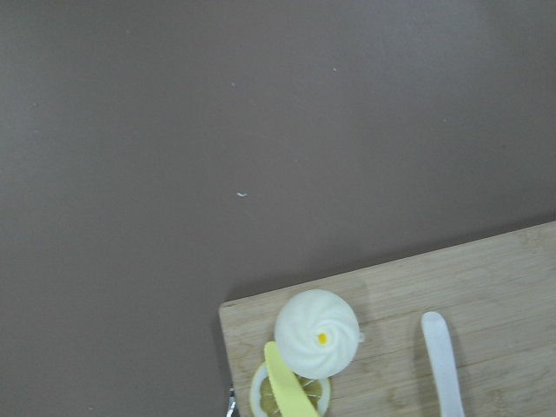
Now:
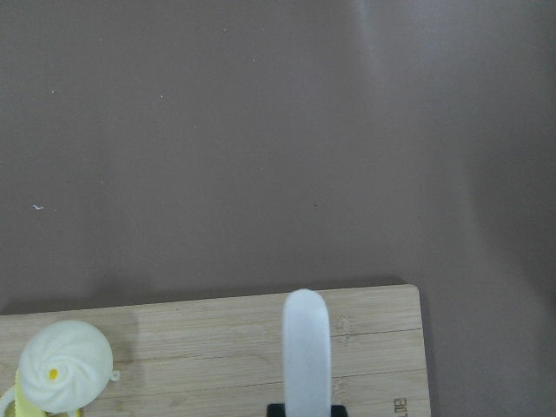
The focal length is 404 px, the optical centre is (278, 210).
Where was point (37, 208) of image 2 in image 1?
[241, 195]
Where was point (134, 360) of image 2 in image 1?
[369, 321]
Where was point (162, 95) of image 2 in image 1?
[332, 66]
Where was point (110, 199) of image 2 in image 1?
[305, 174]
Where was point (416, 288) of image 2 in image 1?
out of view
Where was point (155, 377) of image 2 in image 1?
[394, 334]
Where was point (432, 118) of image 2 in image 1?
out of view
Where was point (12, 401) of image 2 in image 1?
[265, 378]
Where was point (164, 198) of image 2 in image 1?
[356, 164]
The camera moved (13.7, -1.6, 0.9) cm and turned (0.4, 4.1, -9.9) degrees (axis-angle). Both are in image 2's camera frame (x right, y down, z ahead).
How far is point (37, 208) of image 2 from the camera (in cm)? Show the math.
Same point in image 1: (241, 195)
Lens distortion: small
With the camera's turn undone = (241, 195) rotated by (-0.4, -4.1, 9.9) degrees = (215, 189)
Disparity in x = 215 - 37 = 178 px
Pixels from centre = 215 - 278 = -63 px
Depth = (focal length * move right - pixels from centre * move ahead) / disparity = (404 * 13.7 - (-63) * 0.9) / 178 = (5534.8 - (-56.7)) / 178 = 5591.5 / 178 = 31.4 cm
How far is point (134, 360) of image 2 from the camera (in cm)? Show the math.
Same point in image 1: (369, 321)
Lens distortion: small
With the camera's turn undone = (369, 321) rotated by (-0.4, -4.1, 9.9) degrees = (319, 334)
Disparity in x = 319 - 134 = 185 px
Pixels from centre = 319 - 278 = 41 px
Depth = (focal length * move right - pixels from centre * move ahead) / disparity = (404 * 13.7 - 41 * 0.9) / 185 = (5534.8 - 36.9) / 185 = 5497.9 / 185 = 29.7 cm
